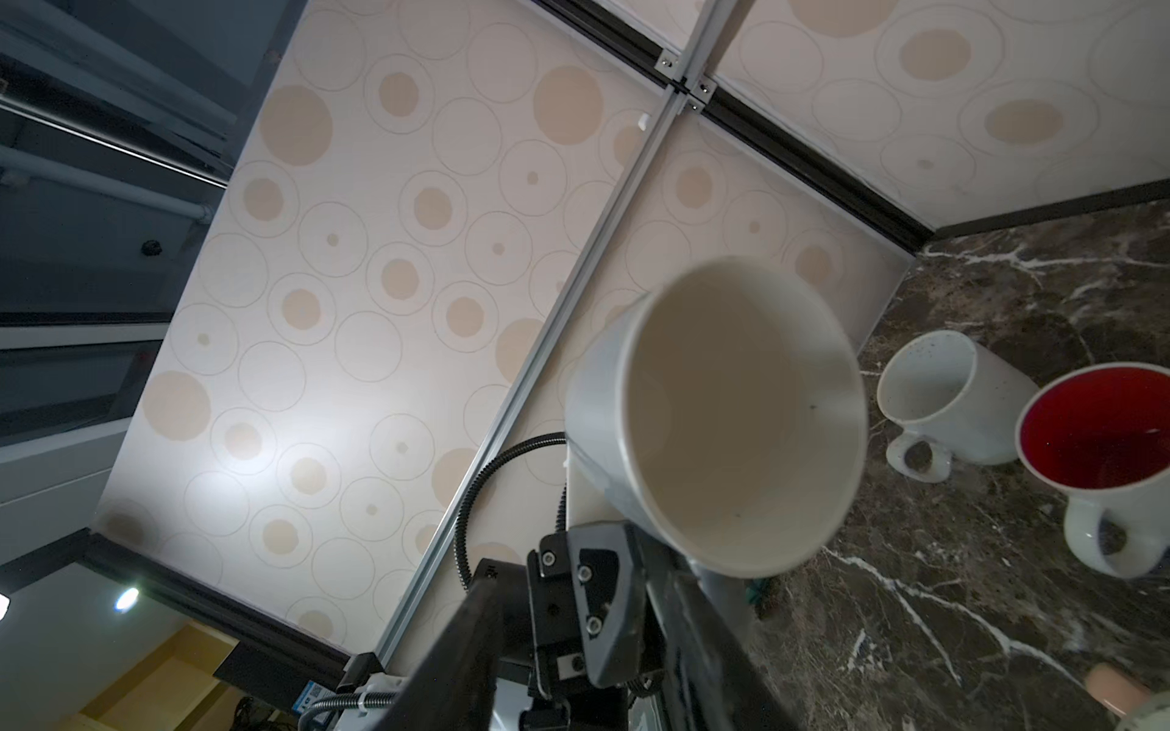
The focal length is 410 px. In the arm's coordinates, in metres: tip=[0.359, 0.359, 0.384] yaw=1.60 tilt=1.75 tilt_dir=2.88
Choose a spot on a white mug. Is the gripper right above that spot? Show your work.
White mug: at (964, 404)
Spot straight below the gripper: below the image
Offset right in the image ~ 0.152 m
Offset up in the image ~ 0.235 m
Image right, in the arm's axes = (cos(yaw), sin(yaw)) = (cos(1.60), sin(1.60)) = (-0.029, 1.000)
Image up, in the arm's axes = (-sin(yaw), cos(yaw)) = (-1.000, -0.029)
Move = offset right * image right + offset up * image up = 0.152 * (-0.029, 1.000) + 0.235 * (-1.000, -0.029) = (-0.239, 0.145) m
New position = tip + move = (0.359, 0.359) + (-0.239, 0.145) = (0.120, 0.504) m
Length of the move = sqrt((-0.239)**2 + 0.145**2) = 0.280 m
Lined up (within 0.02 m)? 0.280 >= 0.02, so no
